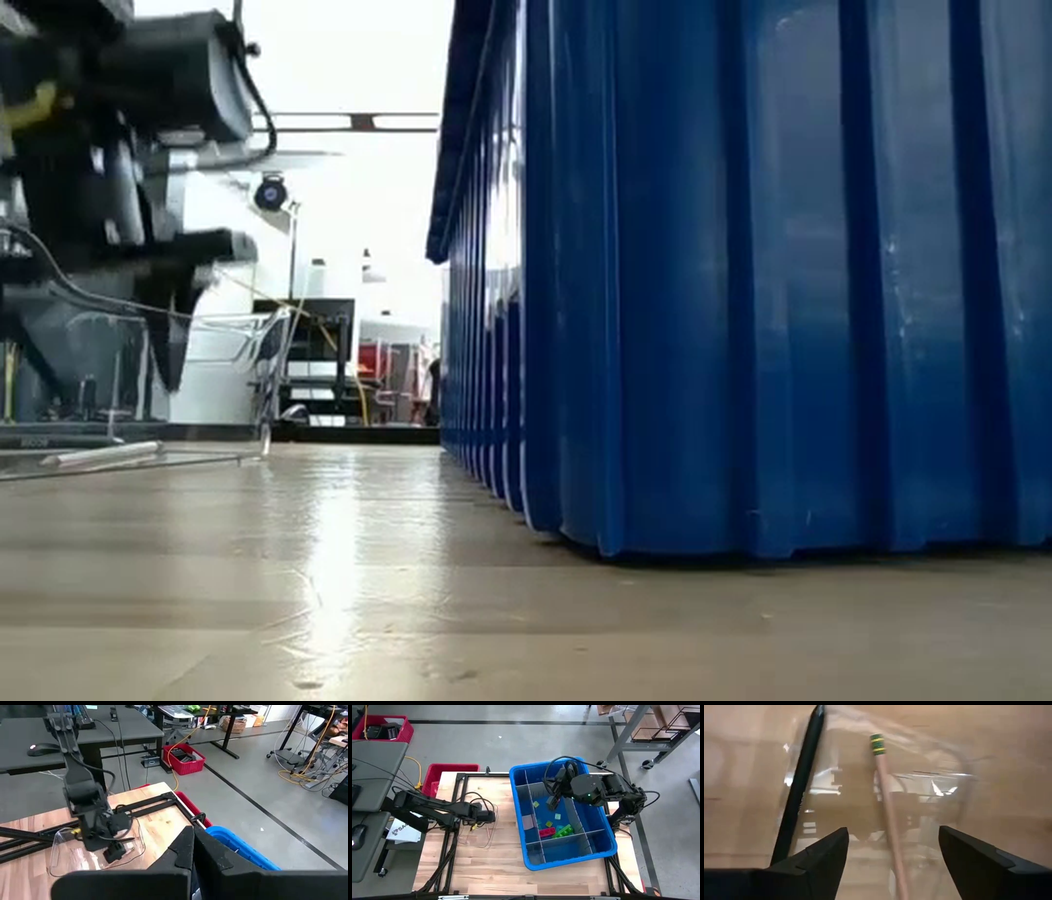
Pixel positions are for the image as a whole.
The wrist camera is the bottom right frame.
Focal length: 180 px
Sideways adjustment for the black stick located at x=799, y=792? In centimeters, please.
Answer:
7.1 to the left
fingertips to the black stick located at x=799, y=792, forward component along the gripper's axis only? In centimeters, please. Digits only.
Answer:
3.2
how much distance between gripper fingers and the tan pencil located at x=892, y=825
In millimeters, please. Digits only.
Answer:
40
